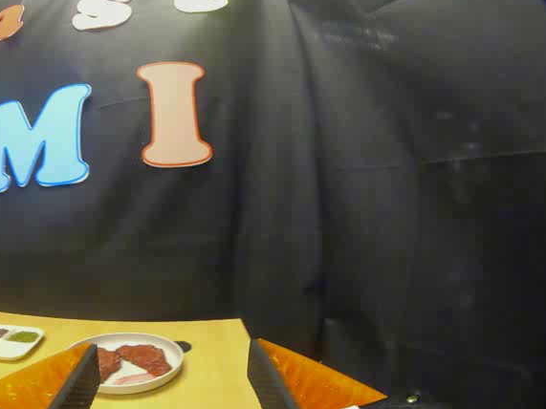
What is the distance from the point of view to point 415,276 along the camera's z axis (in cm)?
65.7

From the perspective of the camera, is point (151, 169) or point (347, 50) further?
point (347, 50)

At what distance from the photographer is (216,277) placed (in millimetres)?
696

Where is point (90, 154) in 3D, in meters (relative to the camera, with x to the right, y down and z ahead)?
(-0.416, -0.144, 0.632)

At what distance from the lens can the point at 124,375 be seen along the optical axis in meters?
0.359

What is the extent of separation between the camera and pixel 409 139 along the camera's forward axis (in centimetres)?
69.8

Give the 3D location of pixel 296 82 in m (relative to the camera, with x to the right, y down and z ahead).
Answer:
(0.079, -0.341, 0.728)

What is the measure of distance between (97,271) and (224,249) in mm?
305

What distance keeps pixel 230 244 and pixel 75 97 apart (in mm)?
577

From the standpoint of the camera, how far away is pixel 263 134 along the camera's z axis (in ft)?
2.343

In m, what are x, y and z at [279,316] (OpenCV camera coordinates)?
(0.029, 0.298, 0.699)

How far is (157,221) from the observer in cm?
66.3

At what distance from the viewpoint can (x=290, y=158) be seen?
710 mm

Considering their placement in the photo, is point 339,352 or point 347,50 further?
point 347,50

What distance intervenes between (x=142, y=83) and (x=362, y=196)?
1.970 ft

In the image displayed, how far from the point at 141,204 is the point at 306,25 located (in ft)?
2.332

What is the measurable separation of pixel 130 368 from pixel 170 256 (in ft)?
1.081

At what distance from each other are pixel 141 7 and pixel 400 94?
77.1cm

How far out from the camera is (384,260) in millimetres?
666

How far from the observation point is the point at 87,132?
0.635m
